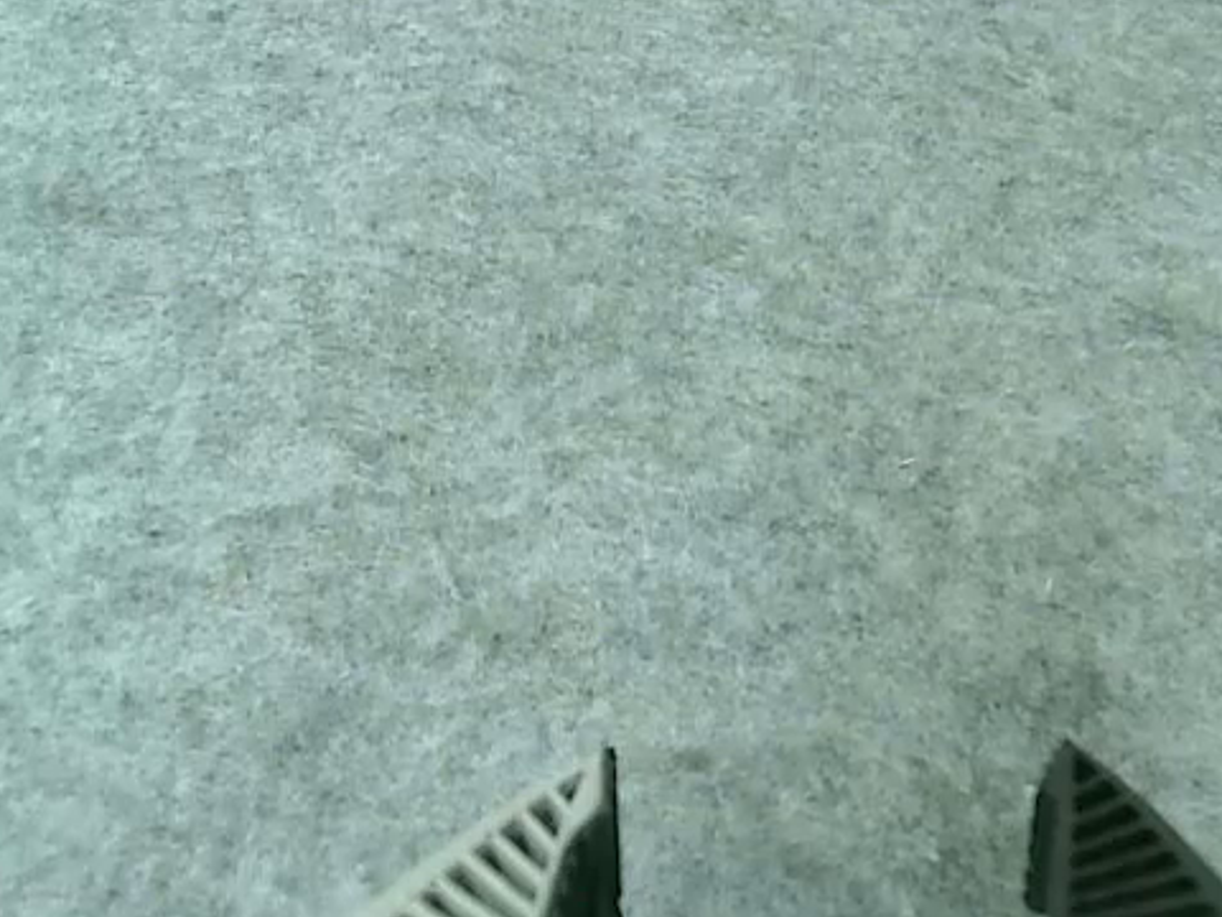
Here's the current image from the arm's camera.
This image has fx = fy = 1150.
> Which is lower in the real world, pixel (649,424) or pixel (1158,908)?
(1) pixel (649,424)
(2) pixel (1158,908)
(1)
